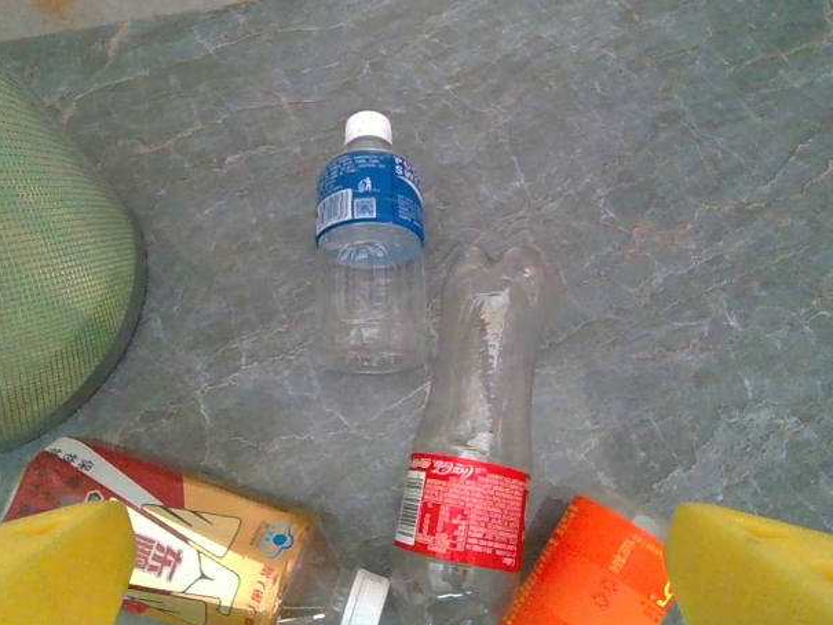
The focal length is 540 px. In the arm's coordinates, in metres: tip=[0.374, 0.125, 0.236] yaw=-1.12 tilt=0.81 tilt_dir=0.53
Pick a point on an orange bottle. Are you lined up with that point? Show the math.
Orange bottle: at (585, 592)
Spot straight below the gripper: (425, 524)
Error right in the image ≈ 0.069 m
Error up in the image ≈ -0.028 m
Image right, in the arm's axes = (cos(yaw), sin(yaw)) = (cos(-1.12), sin(-1.12)) = (0.436, -0.900)
Image up, in the arm's axes = (-sin(yaw), cos(yaw)) = (0.900, 0.436)
Move = error right × image right + error up × image up = 0.069 × (0.436, -0.900) + (-0.028) × (0.900, 0.436) = (0.005, -0.074) m
Goal = tip + move = (0.374, 0.125) + (0.005, -0.074) = (0.379, 0.051) m
Distance to move = √(0.005² + (-0.074)²) = 0.074 m
Lined up (within 0.02 m)? 0.074 ≥ 0.02, so no
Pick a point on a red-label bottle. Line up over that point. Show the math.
Red-label bottle: at (468, 454)
Spot straight below the gripper: (425, 524)
Error right in the image ≈ 0.021 m
Error up in the image ≈ 0.031 m
Image right, in the arm's axes = (cos(yaw), sin(yaw)) = (cos(-1.12), sin(-1.12)) = (0.436, -0.900)
Image up, in the arm's axes = (-sin(yaw), cos(yaw)) = (0.900, 0.436)
Move = error right × image right + error up × image up = 0.021 × (0.436, -0.900) + 0.031 × (0.900, 0.436) = (0.037, -0.005) m
Goal = tip + move = (0.374, 0.125) + (0.037, -0.005) = (0.411, 0.120) m
Distance to move = √(0.037² + (-0.005)²) = 0.037 m
Lined up to begin with (within 0.02 m)? 0.037 ≥ 0.02, so no
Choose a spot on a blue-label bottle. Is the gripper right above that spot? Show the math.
Blue-label bottle: at (369, 262)
Spot straight below the gripper: (425, 524)
Error right in the image ≈ -0.029 m
Error up in the image ≈ 0.132 m
Image right, in the arm's axes = (cos(yaw), sin(yaw)) = (cos(-1.12), sin(-1.12)) = (0.436, -0.900)
Image up, in the arm's axes = (-sin(yaw), cos(yaw)) = (0.900, 0.436)
Move = error right × image right + error up × image up = -0.029 × (0.436, -0.900) + 0.132 × (0.900, 0.436) = (0.106, 0.084) m
Goal = tip + move = (0.374, 0.125) + (0.106, 0.084) = (0.480, 0.209) m
Distance to move = √(0.106² + 0.084²) = 0.135 m
Lined up (within 0.02 m)? 0.135 ≥ 0.02, so no
